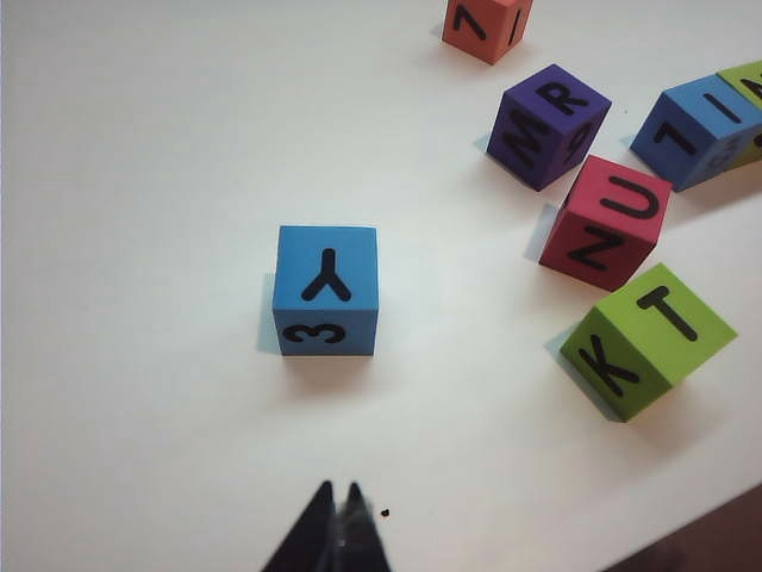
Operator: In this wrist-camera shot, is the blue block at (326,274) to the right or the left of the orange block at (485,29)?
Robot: left
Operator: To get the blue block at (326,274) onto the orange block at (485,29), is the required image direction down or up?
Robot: up
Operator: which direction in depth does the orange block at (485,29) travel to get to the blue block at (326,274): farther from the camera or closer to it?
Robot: closer
